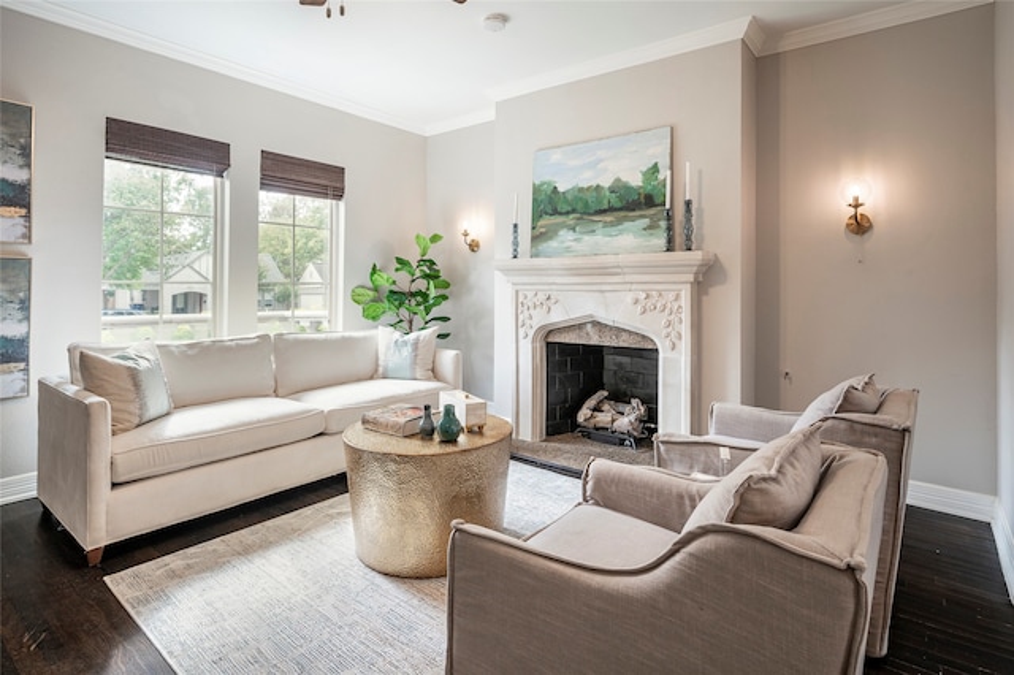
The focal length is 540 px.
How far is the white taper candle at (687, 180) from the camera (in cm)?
351.4
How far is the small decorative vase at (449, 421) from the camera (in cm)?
240.4
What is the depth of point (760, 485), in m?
1.132
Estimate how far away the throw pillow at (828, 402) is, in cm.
202.1
